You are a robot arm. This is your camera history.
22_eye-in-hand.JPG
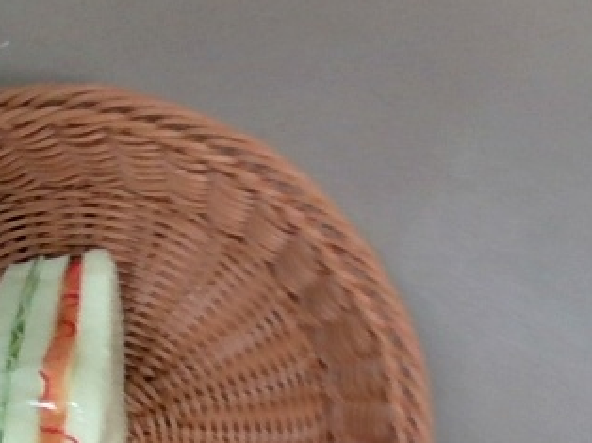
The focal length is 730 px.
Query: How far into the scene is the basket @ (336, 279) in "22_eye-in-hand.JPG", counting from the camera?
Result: 0.291 m
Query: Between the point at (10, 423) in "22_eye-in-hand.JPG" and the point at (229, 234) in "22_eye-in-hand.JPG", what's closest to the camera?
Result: the point at (10, 423) in "22_eye-in-hand.JPG"
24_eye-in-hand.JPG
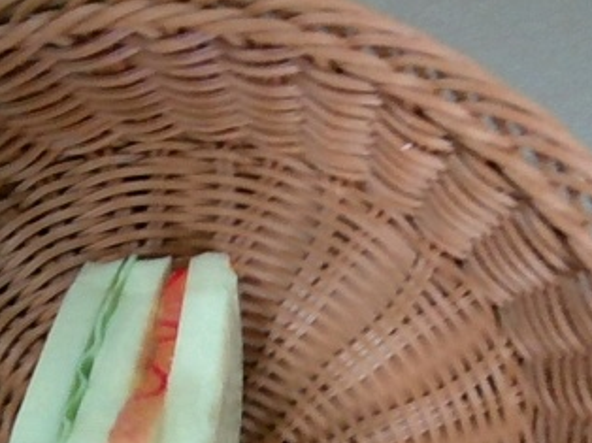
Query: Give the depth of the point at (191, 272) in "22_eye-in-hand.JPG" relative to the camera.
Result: 0.325 m
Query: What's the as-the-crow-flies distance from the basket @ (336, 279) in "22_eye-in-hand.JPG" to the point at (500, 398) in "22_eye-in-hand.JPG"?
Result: 0.121 m
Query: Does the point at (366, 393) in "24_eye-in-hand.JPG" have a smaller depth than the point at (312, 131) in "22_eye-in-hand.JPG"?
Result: yes
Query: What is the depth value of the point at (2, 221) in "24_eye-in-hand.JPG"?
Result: 0.224 m
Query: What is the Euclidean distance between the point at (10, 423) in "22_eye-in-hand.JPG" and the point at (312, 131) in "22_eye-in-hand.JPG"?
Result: 0.179 m
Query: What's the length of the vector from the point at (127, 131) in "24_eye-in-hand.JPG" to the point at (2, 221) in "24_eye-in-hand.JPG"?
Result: 0.050 m
